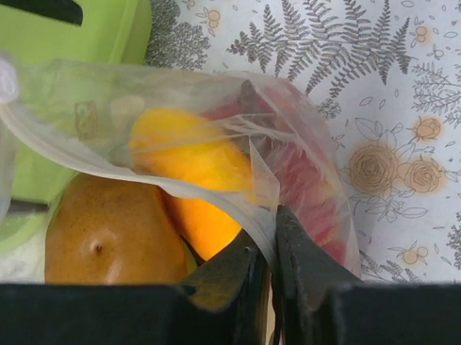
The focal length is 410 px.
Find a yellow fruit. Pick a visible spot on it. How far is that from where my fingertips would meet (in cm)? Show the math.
Where the fingertips would meet: at (273, 214), depth ≈ 14.9 cm
Yellow fruit: at (114, 241), depth ≈ 16.5 cm
Forward = object depth − fingertip depth = 16.5 − 14.9 = 1.6 cm
Right of the fingertips ≈ -6.5 cm
Down from the fingertips ≈ 1.3 cm
Total distance = √(forward² + right² + down²) = √(1.6² + (-6.5)² + 1.3²) = 6.8 cm
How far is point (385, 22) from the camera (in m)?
0.349
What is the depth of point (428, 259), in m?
0.330
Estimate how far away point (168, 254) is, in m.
0.174
